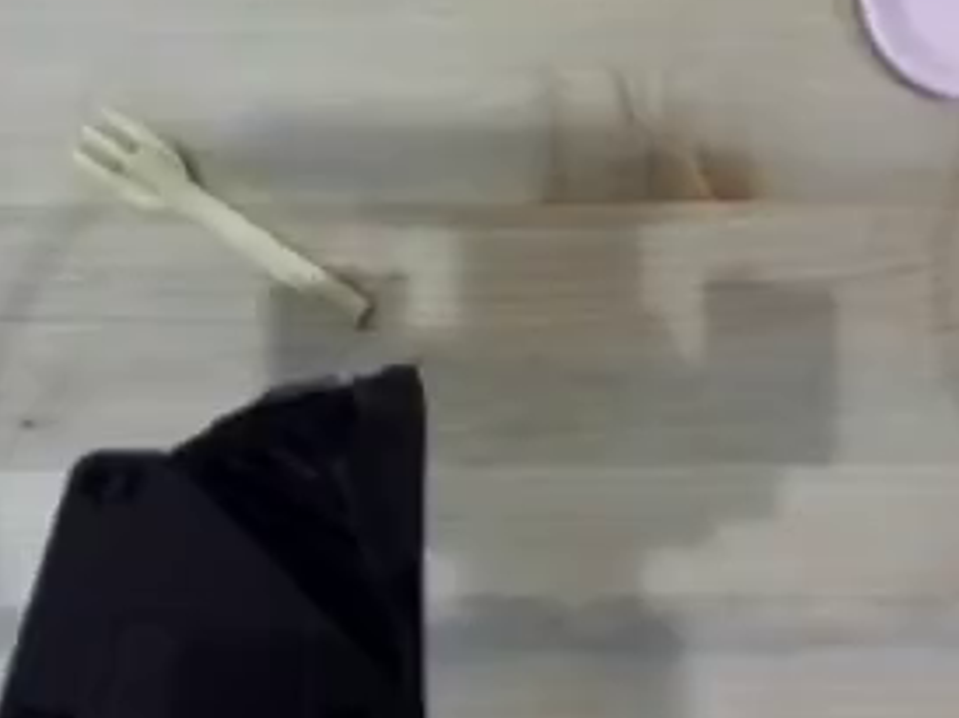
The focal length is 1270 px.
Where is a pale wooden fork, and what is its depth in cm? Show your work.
Position in the image: (124, 155)
Edge pixels: (85, 126), (312, 296)
Span in the image = √((312 − 85)² + (296 − 126)²) = 284 px
Actual span ≈ 9.6 cm
Depth = focal length × actual span ÷ span in the image = 1270 × 9.6 ÷ 284 = 42.9 cm
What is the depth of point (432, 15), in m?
0.434
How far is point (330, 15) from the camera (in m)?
0.433
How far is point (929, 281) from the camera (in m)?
0.442
